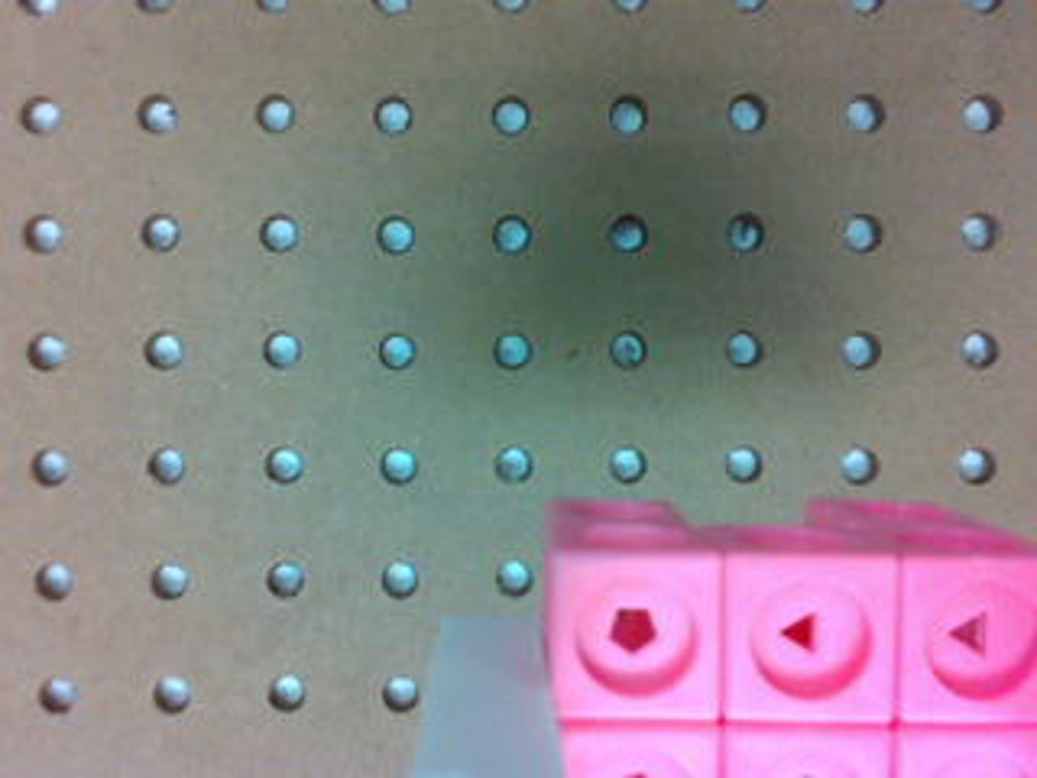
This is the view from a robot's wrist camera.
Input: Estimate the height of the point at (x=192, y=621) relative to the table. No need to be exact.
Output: about 0 mm
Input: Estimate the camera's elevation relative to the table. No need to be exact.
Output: about 217 mm
